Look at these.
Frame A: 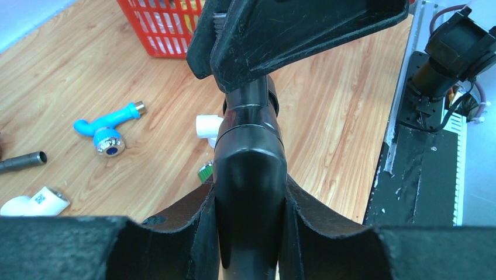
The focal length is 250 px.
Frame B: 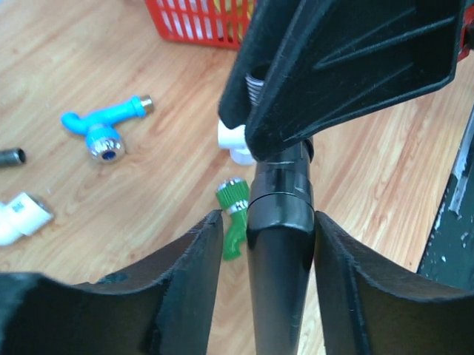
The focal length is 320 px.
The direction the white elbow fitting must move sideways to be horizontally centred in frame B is right.
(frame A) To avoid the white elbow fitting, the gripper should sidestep right.
